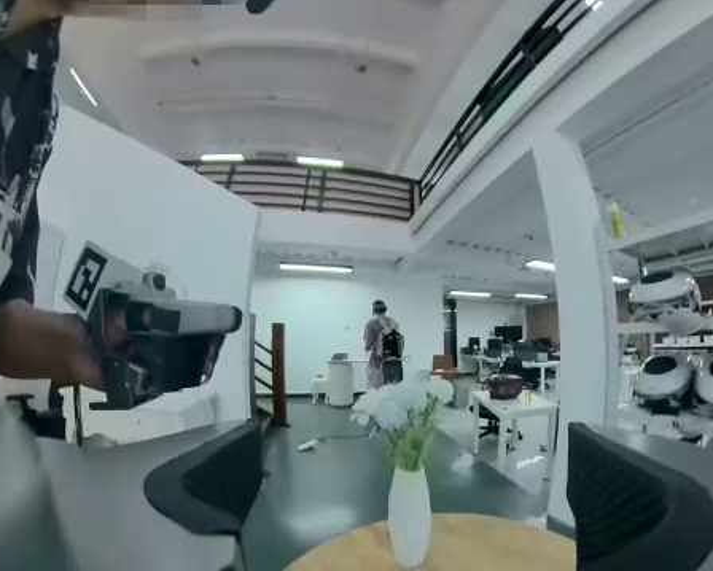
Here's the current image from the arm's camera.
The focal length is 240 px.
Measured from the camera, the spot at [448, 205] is 2.5 meters away.
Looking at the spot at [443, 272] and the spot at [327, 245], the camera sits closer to the spot at [327, 245].
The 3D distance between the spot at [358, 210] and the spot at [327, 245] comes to 0.8 meters.
